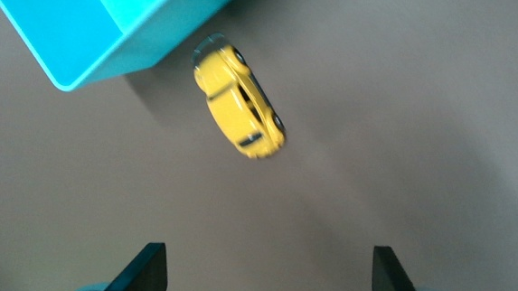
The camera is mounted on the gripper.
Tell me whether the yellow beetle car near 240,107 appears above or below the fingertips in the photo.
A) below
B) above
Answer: B
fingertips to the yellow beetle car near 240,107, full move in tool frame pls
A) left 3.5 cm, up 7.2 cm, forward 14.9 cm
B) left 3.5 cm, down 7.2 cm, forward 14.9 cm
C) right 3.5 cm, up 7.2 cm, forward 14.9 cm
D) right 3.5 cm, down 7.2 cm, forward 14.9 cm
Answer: A
